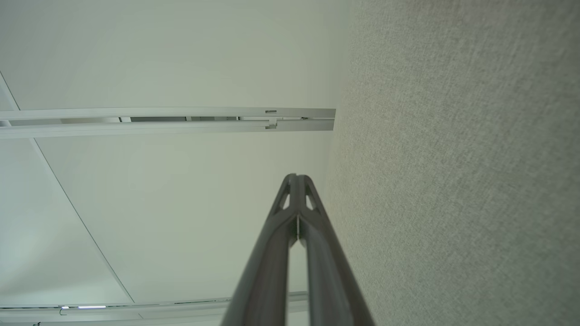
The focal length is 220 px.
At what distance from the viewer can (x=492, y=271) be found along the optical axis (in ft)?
0.399

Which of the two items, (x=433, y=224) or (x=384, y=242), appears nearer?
(x=433, y=224)

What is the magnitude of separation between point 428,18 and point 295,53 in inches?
18.41

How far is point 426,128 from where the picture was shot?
0.167 m

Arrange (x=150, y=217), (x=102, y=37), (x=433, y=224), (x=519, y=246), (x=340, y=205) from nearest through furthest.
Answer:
(x=519, y=246) → (x=433, y=224) → (x=340, y=205) → (x=102, y=37) → (x=150, y=217)

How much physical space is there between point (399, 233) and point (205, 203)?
2.123ft

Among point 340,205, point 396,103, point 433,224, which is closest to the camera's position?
point 433,224

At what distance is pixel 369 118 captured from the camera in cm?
25.7

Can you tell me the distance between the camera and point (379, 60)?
236 mm

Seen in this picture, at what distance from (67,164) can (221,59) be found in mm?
556

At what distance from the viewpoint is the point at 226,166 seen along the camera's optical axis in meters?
0.672

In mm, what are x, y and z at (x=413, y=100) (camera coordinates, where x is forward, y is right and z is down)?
(181, 100, -50)

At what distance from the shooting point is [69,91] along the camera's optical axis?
0.545 metres

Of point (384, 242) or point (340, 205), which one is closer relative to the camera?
point (384, 242)

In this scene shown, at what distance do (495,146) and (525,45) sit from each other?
0.166 feet

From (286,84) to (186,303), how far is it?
1029 mm

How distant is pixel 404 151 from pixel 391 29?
118 mm

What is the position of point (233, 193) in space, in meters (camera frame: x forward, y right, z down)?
(0.719, -0.181, 0.102)

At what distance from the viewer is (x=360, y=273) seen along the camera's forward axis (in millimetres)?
291

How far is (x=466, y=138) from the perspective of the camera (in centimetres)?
13.5

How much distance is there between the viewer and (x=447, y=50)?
5.71 inches

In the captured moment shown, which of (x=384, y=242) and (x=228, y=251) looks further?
(x=228, y=251)

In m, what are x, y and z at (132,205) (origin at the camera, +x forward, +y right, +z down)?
(0.713, -0.512, 0.141)
